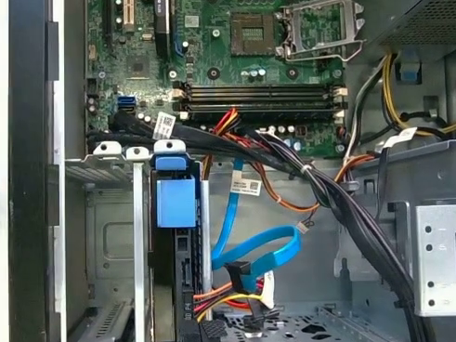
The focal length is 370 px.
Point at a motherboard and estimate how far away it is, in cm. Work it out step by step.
Pixel: (193, 45)
Endpoints: (87, 62), (344, 62)
Apparent span = 344 - 87 = 257 px
Real span ≈ 24.4 cm
Distance = focal length × real span / apparent span = 370 × 24.4 / 257 = 35.1 cm
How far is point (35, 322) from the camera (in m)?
0.183
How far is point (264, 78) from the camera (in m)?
0.350
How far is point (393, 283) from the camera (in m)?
0.231
